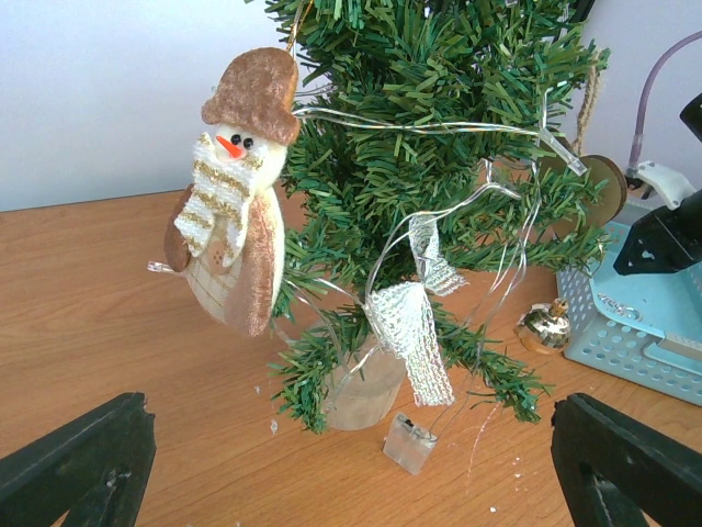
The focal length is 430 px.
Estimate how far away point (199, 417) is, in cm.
35.3
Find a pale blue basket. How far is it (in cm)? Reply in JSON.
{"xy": [640, 335], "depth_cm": 41.2}
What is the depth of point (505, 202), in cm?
24.5
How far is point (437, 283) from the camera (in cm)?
24.8
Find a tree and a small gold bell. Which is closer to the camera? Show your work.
Tree: at (359, 175), depth ≈ 21.7 cm
Small gold bell: at (542, 329), depth ≈ 30.2 cm
Depths: 21.7 < 30.2
Closer: tree
